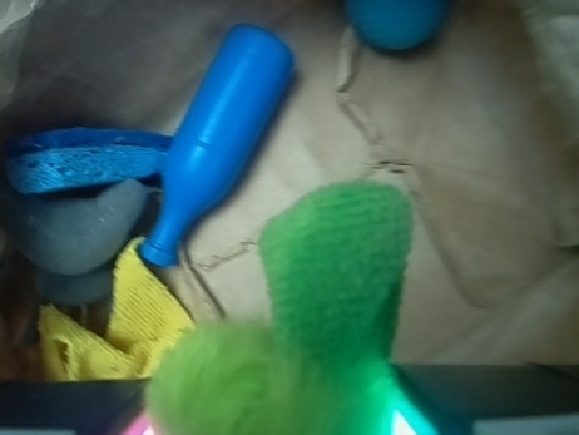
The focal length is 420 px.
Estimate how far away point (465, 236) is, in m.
0.182
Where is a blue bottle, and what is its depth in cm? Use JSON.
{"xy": [218, 133], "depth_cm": 17.2}
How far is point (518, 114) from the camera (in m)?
0.179
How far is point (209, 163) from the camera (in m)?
0.175
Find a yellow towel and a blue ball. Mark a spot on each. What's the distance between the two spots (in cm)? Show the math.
Yellow towel: pixel (143, 316), depth ≈ 18.6 cm
Blue ball: pixel (396, 5), depth ≈ 15.7 cm
Gap across the image ≈ 16.4 cm
Depth gap = 18.6 − 15.7 = 2.9 cm
Total distance = √(gap across the image² + depth gap²) = √(16.4² + 2.9²) = 16.7 cm
